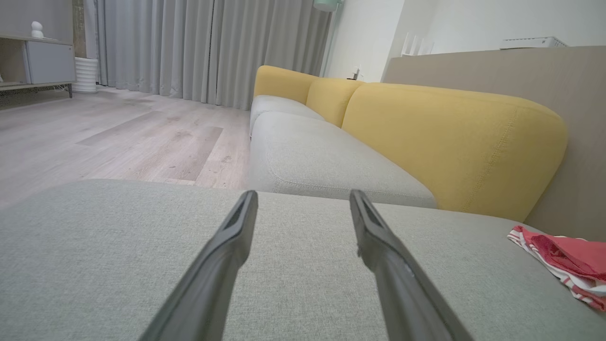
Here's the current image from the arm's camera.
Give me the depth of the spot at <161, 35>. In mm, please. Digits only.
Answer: 2945
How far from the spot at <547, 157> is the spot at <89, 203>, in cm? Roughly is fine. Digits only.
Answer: 108
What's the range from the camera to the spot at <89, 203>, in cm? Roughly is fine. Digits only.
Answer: 30
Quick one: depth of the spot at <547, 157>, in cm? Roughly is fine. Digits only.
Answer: 65
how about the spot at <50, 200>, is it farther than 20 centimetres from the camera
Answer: yes
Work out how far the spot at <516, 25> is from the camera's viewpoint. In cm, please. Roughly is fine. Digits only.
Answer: 110
